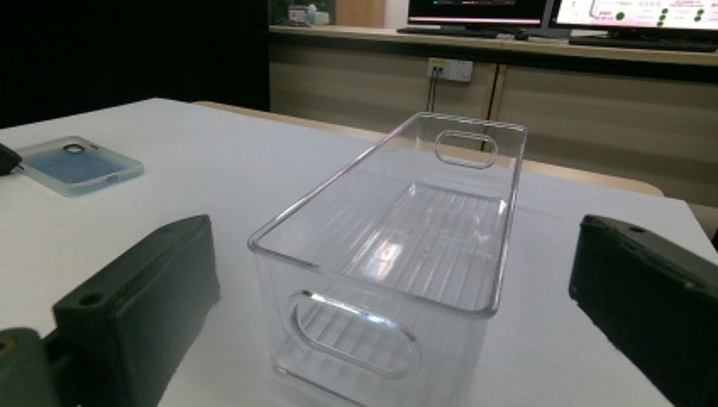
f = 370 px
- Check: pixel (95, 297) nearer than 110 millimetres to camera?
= Yep.
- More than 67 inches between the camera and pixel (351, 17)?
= Yep.
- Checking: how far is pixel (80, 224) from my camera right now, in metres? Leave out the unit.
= 0.296
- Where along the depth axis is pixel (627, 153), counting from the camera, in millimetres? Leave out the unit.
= 1325
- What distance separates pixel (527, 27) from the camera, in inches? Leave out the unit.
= 61.5
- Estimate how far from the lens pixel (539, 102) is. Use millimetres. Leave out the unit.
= 1375
